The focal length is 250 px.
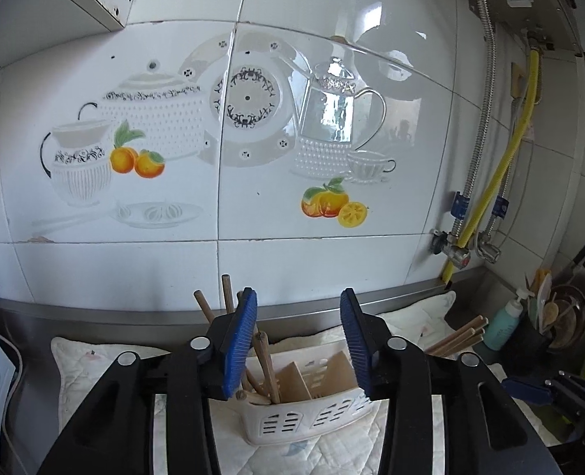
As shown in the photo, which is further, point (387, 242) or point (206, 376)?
point (387, 242)

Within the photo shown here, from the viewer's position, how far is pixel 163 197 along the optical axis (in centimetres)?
24.9

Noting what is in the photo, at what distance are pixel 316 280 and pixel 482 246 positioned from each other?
371mm

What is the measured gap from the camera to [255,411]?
0.639 feet

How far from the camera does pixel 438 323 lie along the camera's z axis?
49.0 cm

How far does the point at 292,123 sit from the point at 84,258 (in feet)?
1.010

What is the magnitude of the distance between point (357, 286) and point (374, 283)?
0.113ft

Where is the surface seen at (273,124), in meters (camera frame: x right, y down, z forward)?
(-0.021, -0.120, 0.252)

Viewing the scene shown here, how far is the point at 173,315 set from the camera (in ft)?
1.016

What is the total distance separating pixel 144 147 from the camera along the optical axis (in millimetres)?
218

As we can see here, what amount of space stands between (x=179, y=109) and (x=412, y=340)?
553mm

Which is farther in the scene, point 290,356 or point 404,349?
point 290,356

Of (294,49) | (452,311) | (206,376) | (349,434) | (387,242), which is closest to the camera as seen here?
(206,376)

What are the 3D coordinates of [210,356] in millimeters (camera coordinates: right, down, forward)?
(-28, 40, 76)

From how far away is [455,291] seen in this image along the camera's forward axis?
48.7 cm

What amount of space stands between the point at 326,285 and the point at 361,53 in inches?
12.95

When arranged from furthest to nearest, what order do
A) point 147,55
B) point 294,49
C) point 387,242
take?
1. point 387,242
2. point 294,49
3. point 147,55

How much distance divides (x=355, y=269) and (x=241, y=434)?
11.86 inches

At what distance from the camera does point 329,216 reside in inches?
12.84

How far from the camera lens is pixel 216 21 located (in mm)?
178

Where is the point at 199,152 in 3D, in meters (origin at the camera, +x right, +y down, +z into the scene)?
(-0.097, -0.088, 0.241)

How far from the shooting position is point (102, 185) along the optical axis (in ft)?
0.713

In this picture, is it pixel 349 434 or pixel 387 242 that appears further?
pixel 387 242
